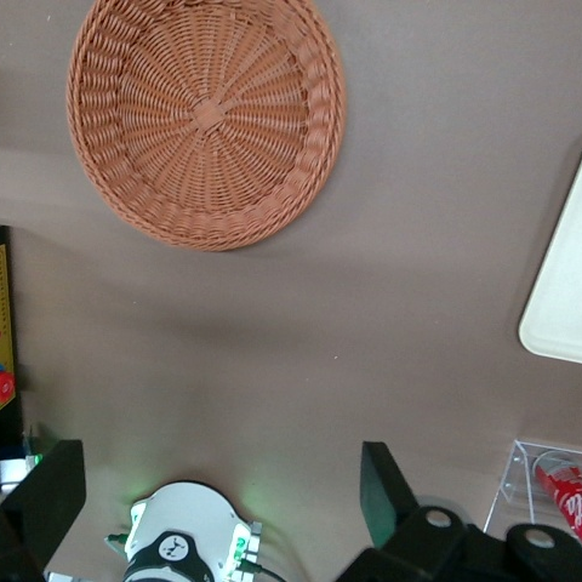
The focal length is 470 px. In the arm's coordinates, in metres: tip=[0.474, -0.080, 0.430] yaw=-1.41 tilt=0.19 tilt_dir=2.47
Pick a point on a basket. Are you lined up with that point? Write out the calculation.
Basket: at (206, 115)
Spot straight below the gripper: (299, 238)
Gap right in the picture: about -0.104 m
Gap up in the picture: about 0.140 m
Picture right, in the arm's axes = (cos(yaw), sin(yaw)) = (cos(-1.41), sin(-1.41)) = (0.160, -0.987)
Picture up, in the arm's axes = (-sin(yaw), cos(yaw)) = (0.987, 0.160)
Move = gap right * picture right + gap up * picture up = -0.104 * (0.160, -0.987) + 0.140 * (0.987, 0.160) = (0.122, 0.125) m
Target = tip + move = (0.474, -0.080) + (0.122, 0.125) = (0.596, 0.045) m
Distance to move = sqrt(0.122^2 + 0.125^2) = 0.175 m
Lined up (within 0.02 m)? 0.175 >= 0.02, so no
